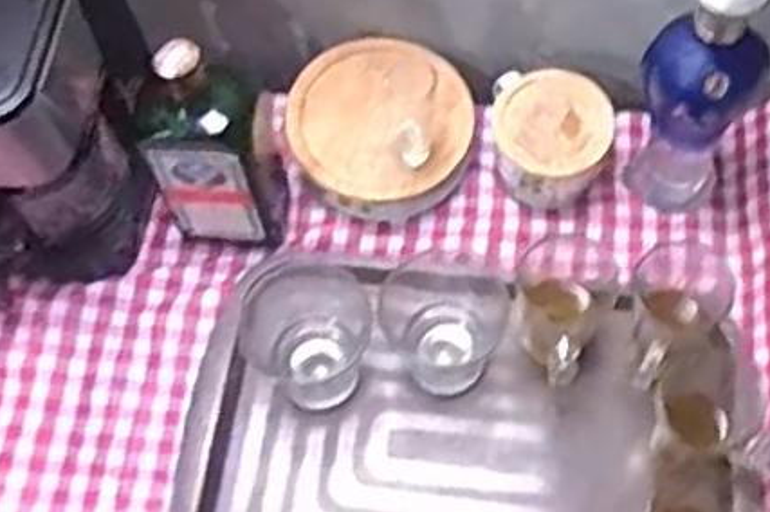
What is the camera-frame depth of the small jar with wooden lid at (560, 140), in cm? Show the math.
Opposite edges: (550, 67), (550, 211)
Real size parallel to the image plane ≈ 12.2 cm
Size in pixels = 211 - 67 = 144 px
Focal length ≈ 1070 px
Distance from the camera = focal length × real size / size in pixels = 1070 × 12.2 / 144 = 90.7 cm
